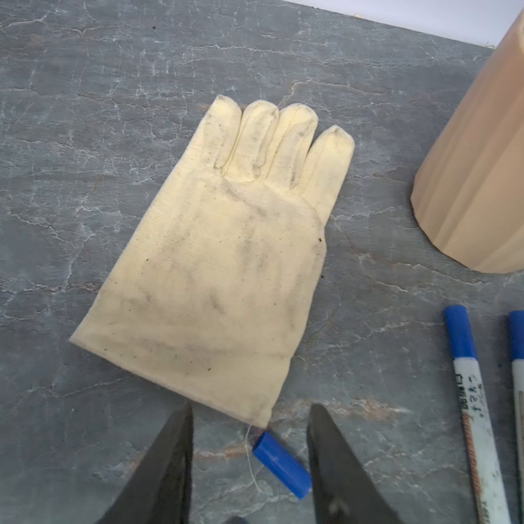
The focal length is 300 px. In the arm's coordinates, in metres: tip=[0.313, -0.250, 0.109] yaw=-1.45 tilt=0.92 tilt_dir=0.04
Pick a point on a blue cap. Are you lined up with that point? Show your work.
Blue cap: at (281, 463)
Spot straight below the gripper: (222, 420)
Gap right in the picture: about 0.033 m
Gap up in the picture: about -0.021 m
Picture right, in the arm's axes = (cos(yaw), sin(yaw)) = (cos(-1.45), sin(-1.45)) = (0.121, -0.993)
Picture up, in the arm's axes = (-sin(yaw), cos(yaw)) = (0.993, 0.121)
Move = gap right * picture right + gap up * picture up = 0.033 * (0.121, -0.993) + (-0.021) * (0.993, 0.121) = (-0.017, -0.035) m
Goal = tip + move = (0.313, -0.250) + (-0.017, -0.035) = (0.296, -0.285) m
Distance to move = sqrt((-0.017)^2 + (-0.035)^2) = 0.039 m
Lined up (within 0.02 m)? 0.039 >= 0.02, so no
